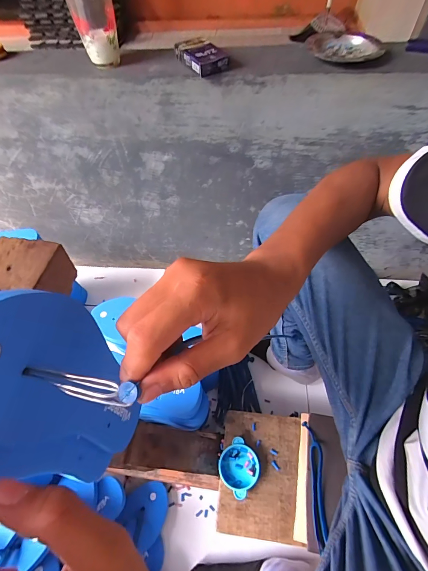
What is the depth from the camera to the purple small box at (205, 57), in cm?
47.5
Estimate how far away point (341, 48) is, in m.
0.461
